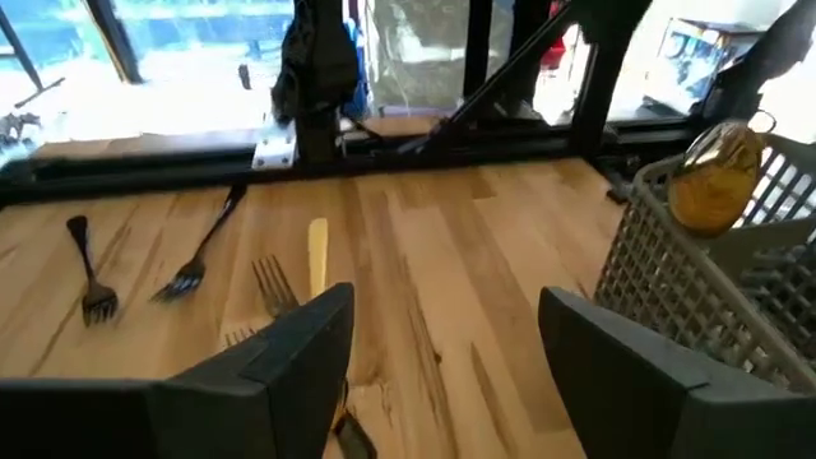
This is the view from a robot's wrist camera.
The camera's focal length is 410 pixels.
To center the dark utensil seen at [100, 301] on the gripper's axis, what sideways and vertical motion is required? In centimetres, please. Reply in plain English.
It's 29.0 centimetres left and 12.6 centimetres down.
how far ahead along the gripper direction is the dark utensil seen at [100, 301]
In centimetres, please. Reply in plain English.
Around 22.5 centimetres to go.
